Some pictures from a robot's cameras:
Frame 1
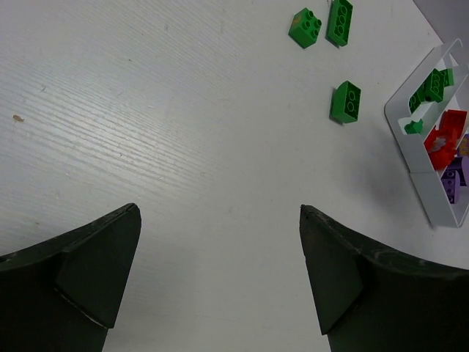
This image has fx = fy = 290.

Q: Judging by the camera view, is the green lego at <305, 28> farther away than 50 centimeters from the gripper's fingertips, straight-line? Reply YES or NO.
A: NO
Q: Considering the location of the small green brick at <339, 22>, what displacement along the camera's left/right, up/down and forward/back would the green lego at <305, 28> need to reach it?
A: Right by 6.2 centimeters, up by 3.6 centimeters and forward by 5.1 centimeters
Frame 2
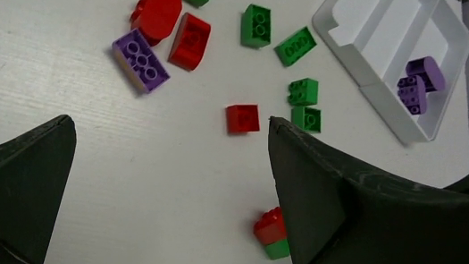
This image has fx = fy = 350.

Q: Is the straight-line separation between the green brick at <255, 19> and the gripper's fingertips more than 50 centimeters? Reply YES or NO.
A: NO
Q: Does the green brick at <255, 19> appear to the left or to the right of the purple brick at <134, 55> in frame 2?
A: Right
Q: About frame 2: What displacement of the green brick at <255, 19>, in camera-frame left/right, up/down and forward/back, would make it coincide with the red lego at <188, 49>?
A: Left by 8.6 centimeters, down by 4.3 centimeters and back by 4.8 centimeters
